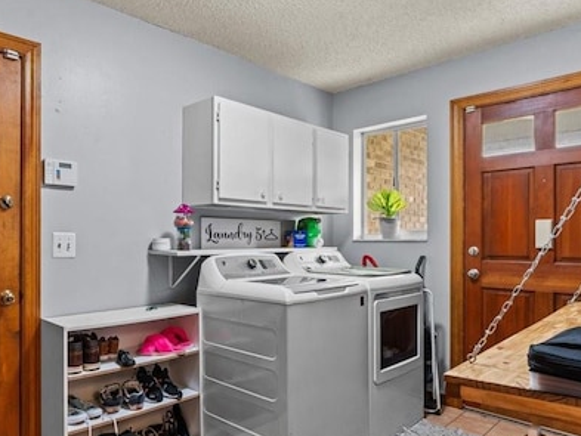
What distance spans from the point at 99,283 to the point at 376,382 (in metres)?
1.61

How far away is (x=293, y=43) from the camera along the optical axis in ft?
9.91

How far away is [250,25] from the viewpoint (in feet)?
9.01

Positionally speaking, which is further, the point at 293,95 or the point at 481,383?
the point at 293,95

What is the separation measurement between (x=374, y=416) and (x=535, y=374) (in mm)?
1758

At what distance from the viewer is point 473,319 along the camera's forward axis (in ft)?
10.7

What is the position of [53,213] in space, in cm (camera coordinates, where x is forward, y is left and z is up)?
(213, 118, 2)

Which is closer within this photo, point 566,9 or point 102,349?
point 102,349

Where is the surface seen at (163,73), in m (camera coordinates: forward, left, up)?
(2.69, 0.76, 0.86)

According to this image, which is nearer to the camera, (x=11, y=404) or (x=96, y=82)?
(x=11, y=404)

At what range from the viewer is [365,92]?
387cm

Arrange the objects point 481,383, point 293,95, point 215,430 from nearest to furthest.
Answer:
1. point 481,383
2. point 215,430
3. point 293,95

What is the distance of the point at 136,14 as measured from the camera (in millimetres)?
2528

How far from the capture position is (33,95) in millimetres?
2085

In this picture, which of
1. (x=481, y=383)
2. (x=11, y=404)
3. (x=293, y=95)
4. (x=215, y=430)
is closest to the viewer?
(x=481, y=383)

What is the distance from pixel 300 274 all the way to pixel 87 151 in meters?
1.42

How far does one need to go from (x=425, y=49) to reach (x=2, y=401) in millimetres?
3233

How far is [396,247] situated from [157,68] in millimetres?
2152

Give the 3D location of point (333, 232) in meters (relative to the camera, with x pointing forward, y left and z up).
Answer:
(3.93, -0.34, -0.14)

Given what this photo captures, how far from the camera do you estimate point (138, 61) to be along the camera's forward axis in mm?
2560

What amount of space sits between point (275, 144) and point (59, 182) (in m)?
1.34

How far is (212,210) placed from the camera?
9.54 ft

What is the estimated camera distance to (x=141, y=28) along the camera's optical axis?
2589 millimetres
